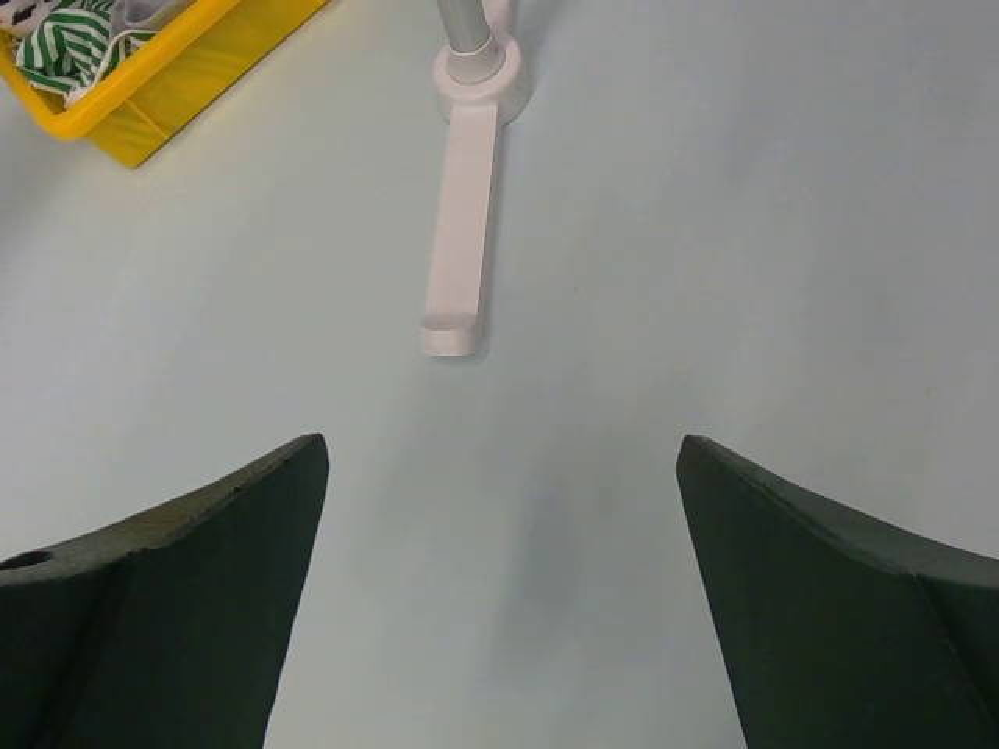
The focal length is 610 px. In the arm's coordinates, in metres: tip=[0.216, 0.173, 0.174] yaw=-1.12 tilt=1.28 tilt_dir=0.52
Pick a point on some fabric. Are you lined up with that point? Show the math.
Fabric: at (71, 53)
Spot straight below the gripper: (580, 532)
Offset right in the picture ≈ -0.294 m
Offset up in the picture ≈ 0.291 m
Picture right, in the arm's axes = (cos(yaw), sin(yaw)) = (cos(-1.12), sin(-1.12)) = (0.436, -0.900)
Picture up, in the arm's axes = (-sin(yaw), cos(yaw)) = (0.900, 0.436)
Move = offset right × picture right + offset up × picture up = -0.294 × (0.436, -0.900) + 0.291 × (0.900, 0.436) = (0.134, 0.391) m
Target = tip + move = (0.216, 0.173) + (0.134, 0.391) = (0.350, 0.564) m
Distance to move = √(0.134² + 0.391²) = 0.413 m
Lined up (within 0.02 m)? 0.413 ≥ 0.02, so no
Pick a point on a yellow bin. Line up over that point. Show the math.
Yellow bin: at (216, 39)
Spot straight below the gripper: (580, 532)
Offset right in the picture ≈ -0.222 m
Offset up in the picture ≈ 0.324 m
Picture right, in the arm's axes = (cos(yaw), sin(yaw)) = (cos(-1.12), sin(-1.12)) = (0.436, -0.900)
Picture up, in the arm's axes = (-sin(yaw), cos(yaw)) = (0.900, 0.436)
Move = offset right × picture right + offset up × picture up = -0.222 × (0.436, -0.900) + 0.324 × (0.900, 0.436) = (0.195, 0.341) m
Target = tip + move = (0.216, 0.173) + (0.195, 0.341) = (0.411, 0.514) m
Distance to move = √(0.195² + 0.341²) = 0.393 m
Lined up already (within 0.02 m)? 0.393 ≥ 0.02, so no
